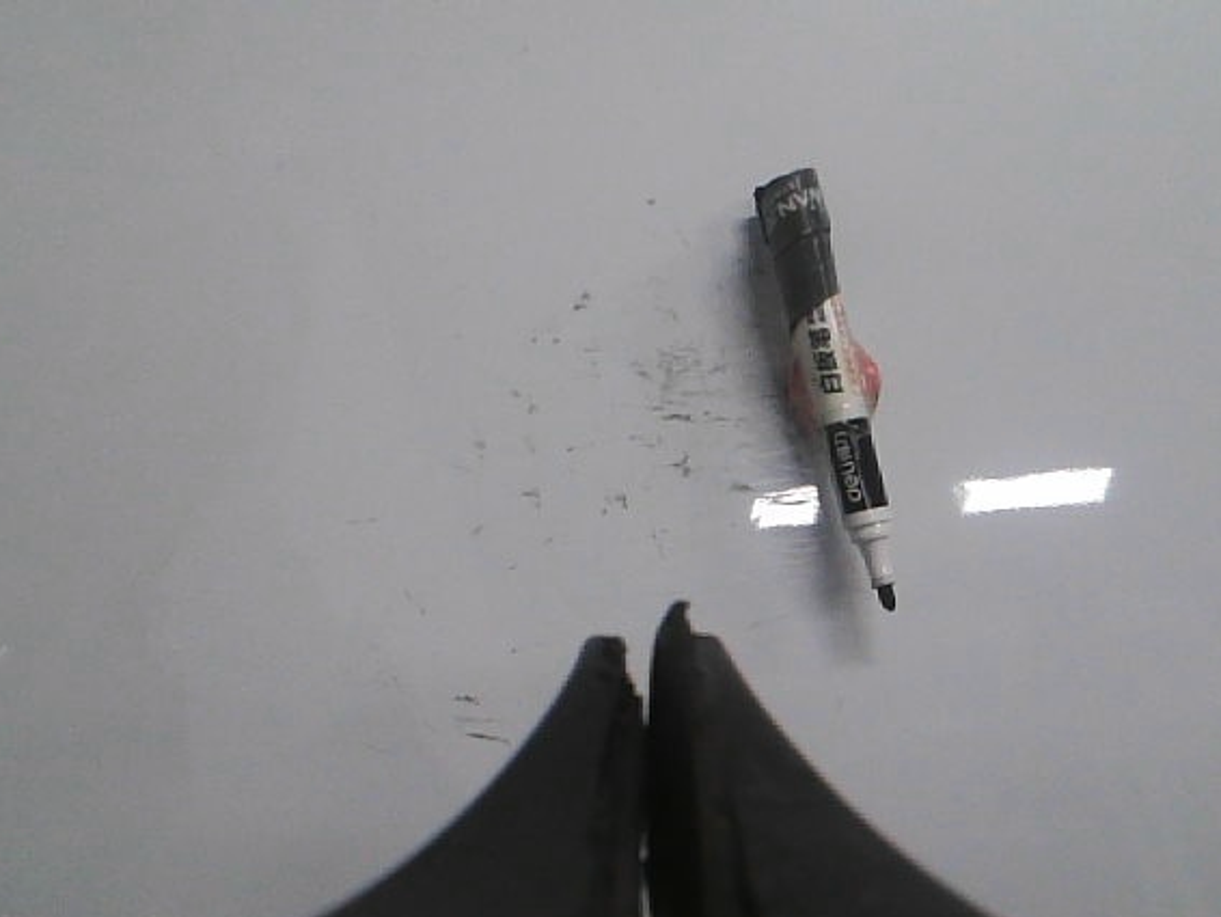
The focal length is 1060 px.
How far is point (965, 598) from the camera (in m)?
0.344
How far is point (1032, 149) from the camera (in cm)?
35.9
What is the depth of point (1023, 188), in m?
0.358
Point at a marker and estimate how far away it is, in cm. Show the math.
Position in the image: (792, 210)
Edge pixels: (783, 176), (893, 609)
Apparent size = sqrt((893 - 783)**2 + (609 - 176)**2) = 447 px
True size ~ 13.7 cm
Depth = focal length * true size / apparent size = 1060 * 13.7 / 447 = 32.5 cm
